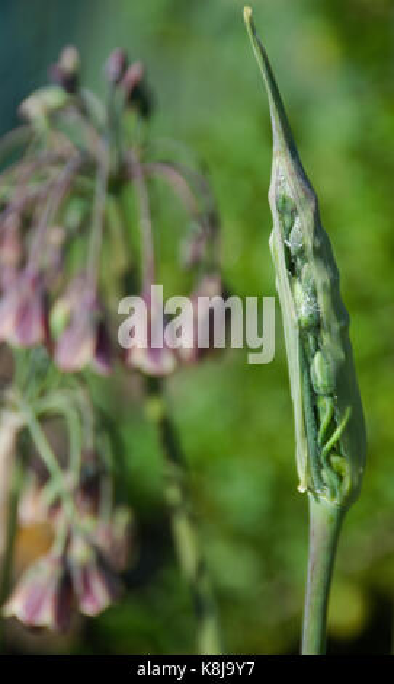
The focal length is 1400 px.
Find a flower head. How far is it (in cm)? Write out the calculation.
Position in the image: (83, 333)
Edge pixels: (79, 280), (85, 366)
Apparent size = √((85 − 79)² + (366 − 280)²) = 86 px
True size ≈ 2.1 cm
Distance = focal length × true size ÷ apparent size = 1400 × 2.1 ÷ 86 = 34.2 cm
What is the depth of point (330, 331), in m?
0.246
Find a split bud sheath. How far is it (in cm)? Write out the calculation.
Position in the image: (310, 322)
Edge pixels: (249, 12), (340, 505)
Apparent size = √((340 − 249)² + (505 − 12)²) = 501 px
True size ≈ 8.9 cm
Distance = focal length × true size ÷ apparent size = 1400 × 8.9 ÷ 501 = 24.9 cm
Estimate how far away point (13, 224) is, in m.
0.355
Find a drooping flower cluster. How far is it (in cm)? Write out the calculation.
Position in the image: (71, 559)
Edge pixels: (42, 626), (102, 482)
Apparent size = √((102 − 42)² + (626 − 482)²) = 156 px
True size ≈ 3.8 cm
Distance = focal length × true size ÷ apparent size = 1400 × 3.8 ÷ 156 = 34.1 cm
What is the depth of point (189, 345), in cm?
34.9
